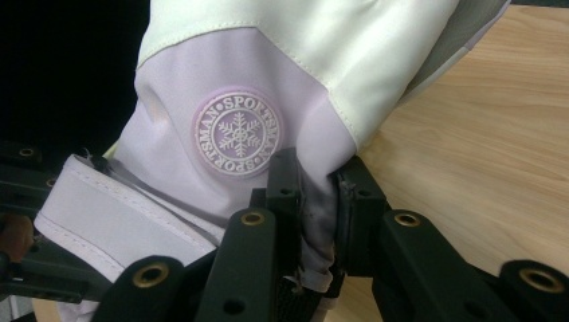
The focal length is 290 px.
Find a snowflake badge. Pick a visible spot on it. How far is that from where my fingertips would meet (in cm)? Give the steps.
Where the fingertips would meet: at (307, 177), depth ~ 11.2 cm
Snowflake badge: at (238, 134), depth ~ 9.3 cm
Forward = object depth - fingertip depth = 9.3 - 11.2 = -1.9 cm
Right of the fingertips ~ -2.3 cm
Down from the fingertips ~ -1.5 cm
Distance = sqrt(forward**2 + right**2 + down**2) = sqrt((-1.9)**2 + (-2.3)**2 + (-1.5)**2) = 3.3 cm
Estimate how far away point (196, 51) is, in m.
0.086
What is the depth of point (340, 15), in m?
0.083
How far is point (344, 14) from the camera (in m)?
0.082
